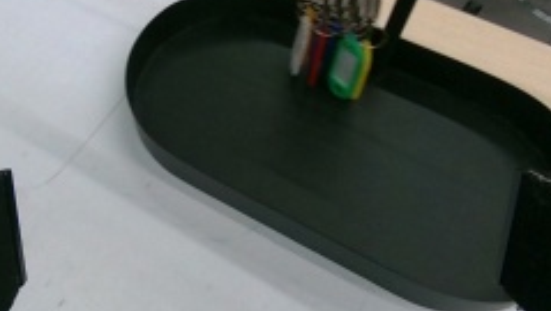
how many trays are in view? There is one tray.
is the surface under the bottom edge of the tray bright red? No, the surface there is white or light grey.
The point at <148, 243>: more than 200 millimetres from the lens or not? Yep.
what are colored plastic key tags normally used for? labeling and telling keys apart
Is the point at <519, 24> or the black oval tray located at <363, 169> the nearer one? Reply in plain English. The black oval tray located at <363, 169> sits closer.
